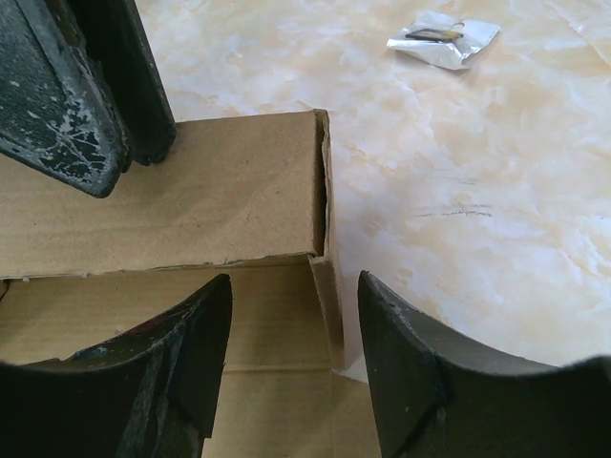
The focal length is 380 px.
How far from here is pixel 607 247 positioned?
172 millimetres

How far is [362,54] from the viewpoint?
0.247 metres

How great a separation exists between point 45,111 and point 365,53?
219mm

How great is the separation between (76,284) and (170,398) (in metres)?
0.146

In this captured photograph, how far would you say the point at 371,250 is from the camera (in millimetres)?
184

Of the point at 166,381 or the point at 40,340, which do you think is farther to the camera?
the point at 40,340

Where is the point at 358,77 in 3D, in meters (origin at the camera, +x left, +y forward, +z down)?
(-0.034, 0.238, -0.099)

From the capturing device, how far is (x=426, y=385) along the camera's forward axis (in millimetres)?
72

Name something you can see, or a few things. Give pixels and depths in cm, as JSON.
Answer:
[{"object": "box", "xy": [221, 196], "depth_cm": 9.6}, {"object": "crumpled foil wrapper", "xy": [444, 39], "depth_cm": 21.9}]

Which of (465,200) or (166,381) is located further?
(465,200)

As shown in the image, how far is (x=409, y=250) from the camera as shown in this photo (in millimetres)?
182

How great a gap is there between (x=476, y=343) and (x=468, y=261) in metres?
0.100

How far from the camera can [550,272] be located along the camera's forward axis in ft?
0.556

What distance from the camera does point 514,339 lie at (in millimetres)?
158

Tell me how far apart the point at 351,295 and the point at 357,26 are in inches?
7.68

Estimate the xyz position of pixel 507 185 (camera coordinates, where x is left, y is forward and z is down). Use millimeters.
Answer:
(-104, 192, -24)

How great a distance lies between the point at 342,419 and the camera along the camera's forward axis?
0.492 feet

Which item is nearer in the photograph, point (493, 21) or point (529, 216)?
point (529, 216)
